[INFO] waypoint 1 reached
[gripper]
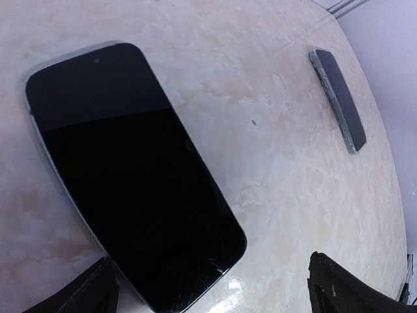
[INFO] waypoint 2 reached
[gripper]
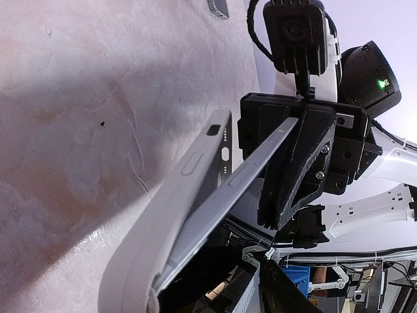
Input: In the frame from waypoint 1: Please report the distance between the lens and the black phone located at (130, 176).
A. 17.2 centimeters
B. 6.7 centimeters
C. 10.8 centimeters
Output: C
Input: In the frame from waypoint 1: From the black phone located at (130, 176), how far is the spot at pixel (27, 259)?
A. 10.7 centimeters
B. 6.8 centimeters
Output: B
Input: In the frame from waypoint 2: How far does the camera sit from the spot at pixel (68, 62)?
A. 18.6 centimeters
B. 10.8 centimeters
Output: B
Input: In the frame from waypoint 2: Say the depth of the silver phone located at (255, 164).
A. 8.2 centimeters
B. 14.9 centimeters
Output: A
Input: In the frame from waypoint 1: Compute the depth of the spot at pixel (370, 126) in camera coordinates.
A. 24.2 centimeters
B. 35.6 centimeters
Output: B
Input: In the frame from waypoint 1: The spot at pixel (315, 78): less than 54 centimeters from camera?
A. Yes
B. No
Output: A
